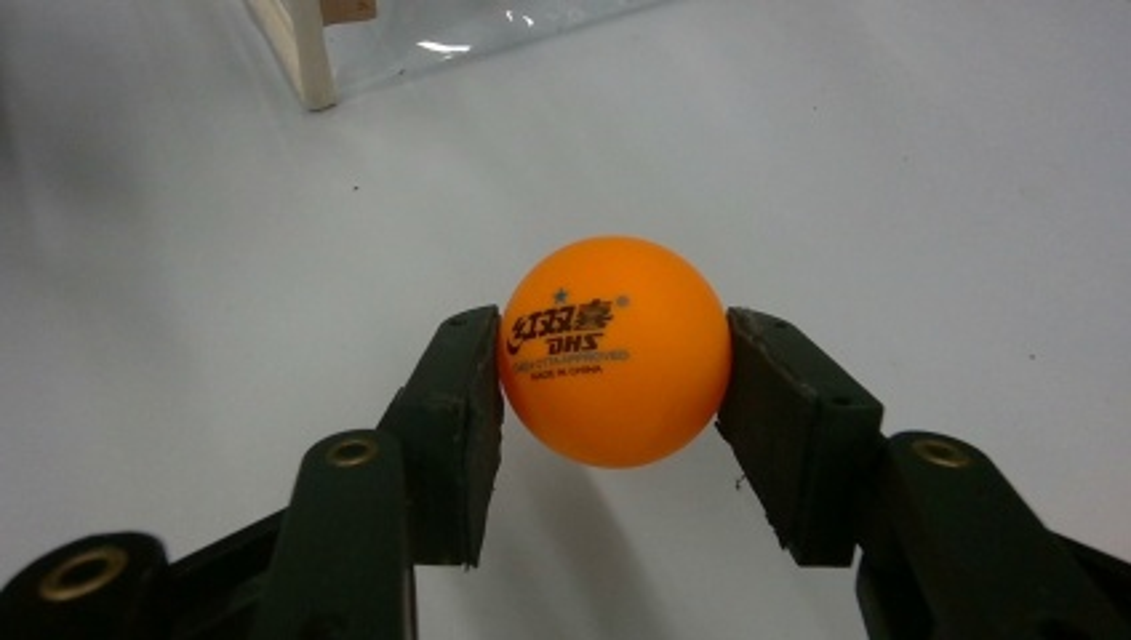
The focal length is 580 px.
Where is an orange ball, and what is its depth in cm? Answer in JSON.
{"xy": [614, 340], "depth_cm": 6.9}
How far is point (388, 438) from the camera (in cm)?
6.8
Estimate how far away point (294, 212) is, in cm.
17.7
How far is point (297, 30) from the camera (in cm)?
16.9
